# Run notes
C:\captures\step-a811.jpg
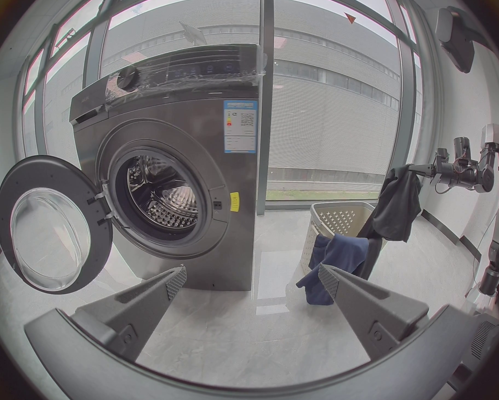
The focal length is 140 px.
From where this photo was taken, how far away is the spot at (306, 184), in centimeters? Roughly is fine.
Maybe 123cm.
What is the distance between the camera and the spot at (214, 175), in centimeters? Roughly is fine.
I'd say 33cm.
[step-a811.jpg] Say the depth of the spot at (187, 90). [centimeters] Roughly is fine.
Roughly 23cm from the viewpoint.
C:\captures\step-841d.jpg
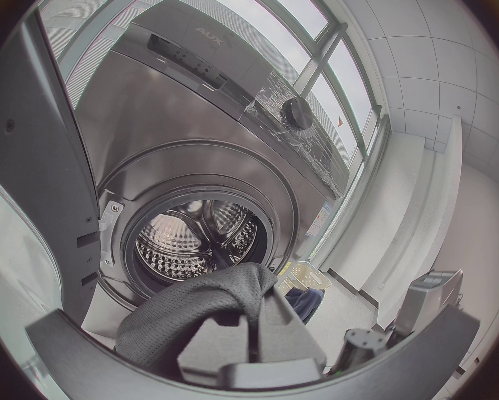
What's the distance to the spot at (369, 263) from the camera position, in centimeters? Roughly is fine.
Depth: 159cm.
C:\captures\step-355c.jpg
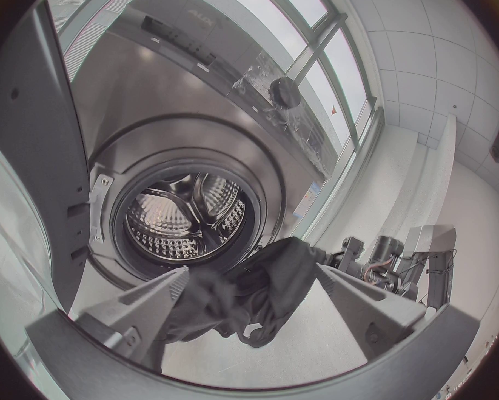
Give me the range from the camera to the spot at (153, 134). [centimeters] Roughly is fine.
Looks like 17cm.
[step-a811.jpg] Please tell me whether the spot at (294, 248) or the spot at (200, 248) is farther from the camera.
The spot at (294, 248) sits farther back.
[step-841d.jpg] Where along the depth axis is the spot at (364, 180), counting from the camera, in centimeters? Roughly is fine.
Roughly 179cm.
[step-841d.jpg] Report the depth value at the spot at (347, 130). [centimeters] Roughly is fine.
It's roughly 147cm from the lens.
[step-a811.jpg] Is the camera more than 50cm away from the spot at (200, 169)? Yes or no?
No
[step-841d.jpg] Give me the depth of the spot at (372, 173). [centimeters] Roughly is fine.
179cm from the camera.
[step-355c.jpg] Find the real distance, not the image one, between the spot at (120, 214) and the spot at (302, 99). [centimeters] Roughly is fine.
~41cm
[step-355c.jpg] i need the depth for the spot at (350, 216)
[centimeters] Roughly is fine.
That's 192cm.
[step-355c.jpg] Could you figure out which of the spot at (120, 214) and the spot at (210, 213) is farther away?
The spot at (210, 213) is further.
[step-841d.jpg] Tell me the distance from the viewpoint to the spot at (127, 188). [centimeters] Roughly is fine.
Looks like 16cm.
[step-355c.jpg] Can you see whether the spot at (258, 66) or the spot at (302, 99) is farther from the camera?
The spot at (302, 99) is more distant.
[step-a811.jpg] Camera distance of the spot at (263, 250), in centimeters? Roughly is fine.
I'd estimate 84cm.
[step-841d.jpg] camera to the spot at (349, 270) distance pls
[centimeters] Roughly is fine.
Close to 175cm.
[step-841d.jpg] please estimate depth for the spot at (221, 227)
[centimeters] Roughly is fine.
It's 62cm away.
